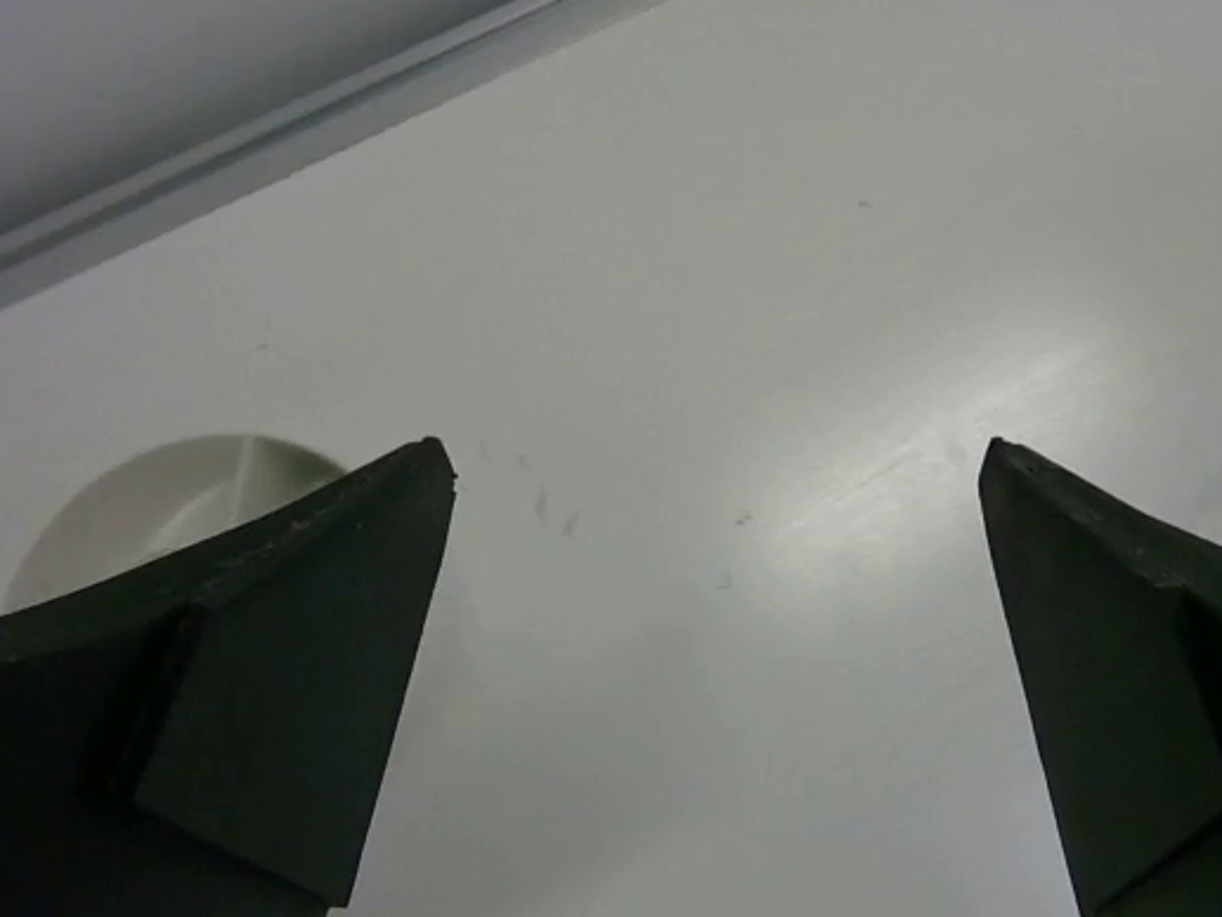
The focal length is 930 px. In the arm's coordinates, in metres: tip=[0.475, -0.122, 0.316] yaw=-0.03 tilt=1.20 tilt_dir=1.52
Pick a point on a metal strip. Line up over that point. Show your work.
Metal strip: at (530, 22)
Where the gripper would land: (701, 601)
Gap right in the image ≈ -0.099 m
Gap up in the image ≈ 0.311 m
Image right, in the arm's axes = (cos(yaw), sin(yaw)) = (cos(-0.03), sin(-0.03)) = (1.000, -0.030)
Image up, in the arm's axes = (-sin(yaw), cos(yaw)) = (0.030, 1.000)
Move = gap right × image right + gap up × image up = -0.099 × (1.000, -0.030) + 0.311 × (0.030, 1.000) = (-0.090, 0.314) m
Target = tip + move = (0.475, -0.122) + (-0.090, 0.314) = (0.385, 0.192) m
Distance to move = √((-0.090)² + 0.314²) = 0.327 m
Lined up before moving (within 0.02 m)? 0.327 ≥ 0.02, so no
